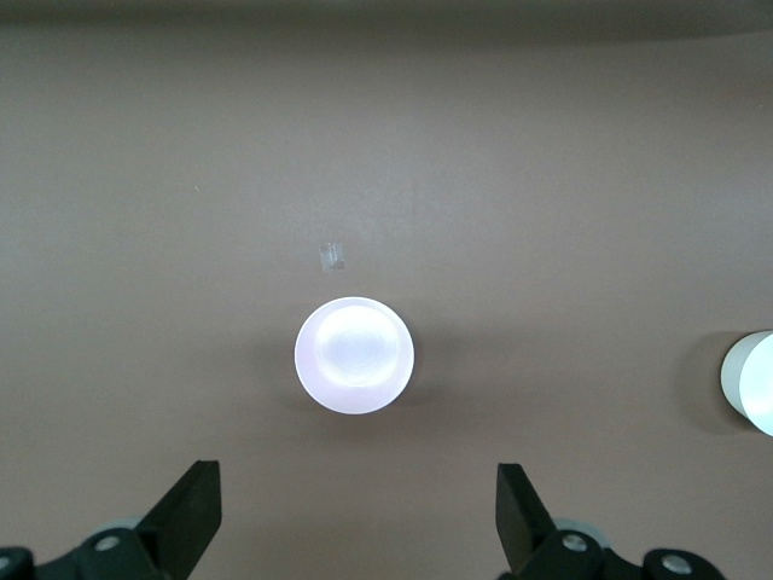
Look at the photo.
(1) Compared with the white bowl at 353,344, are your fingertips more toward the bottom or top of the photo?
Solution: Bottom.
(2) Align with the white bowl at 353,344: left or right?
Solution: Left.
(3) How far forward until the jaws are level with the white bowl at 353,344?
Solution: 13.7 in.
